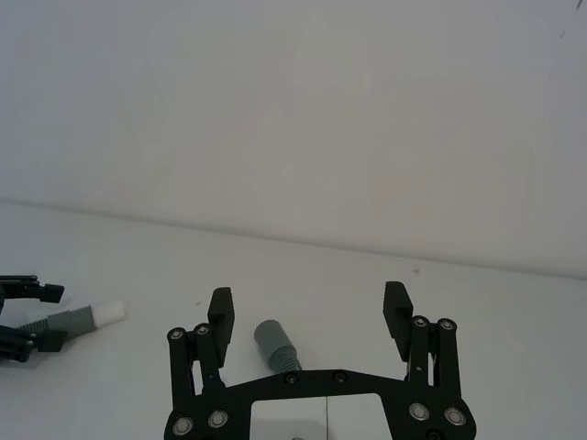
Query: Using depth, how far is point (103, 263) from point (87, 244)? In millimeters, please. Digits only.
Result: 68
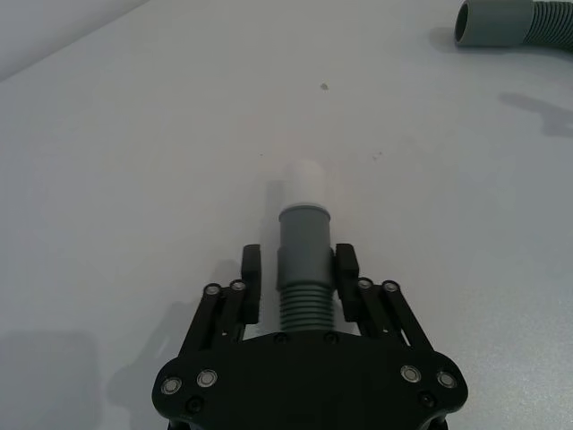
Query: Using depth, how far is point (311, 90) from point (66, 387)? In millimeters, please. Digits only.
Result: 224
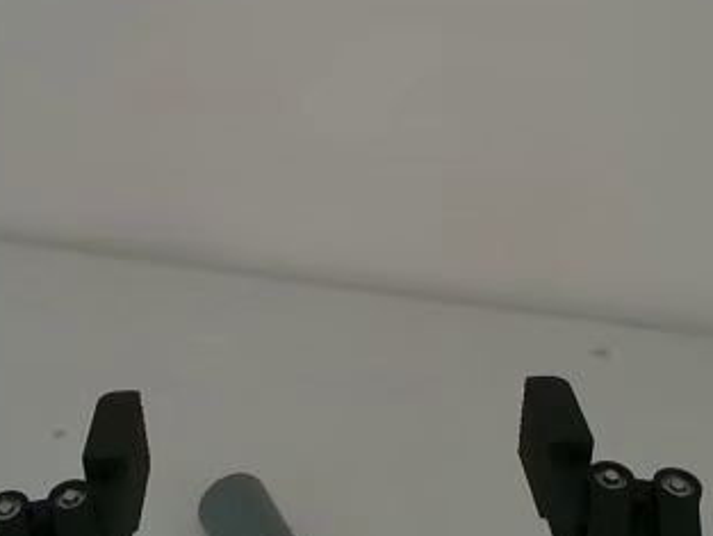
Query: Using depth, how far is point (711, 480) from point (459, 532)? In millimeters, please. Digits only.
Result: 117
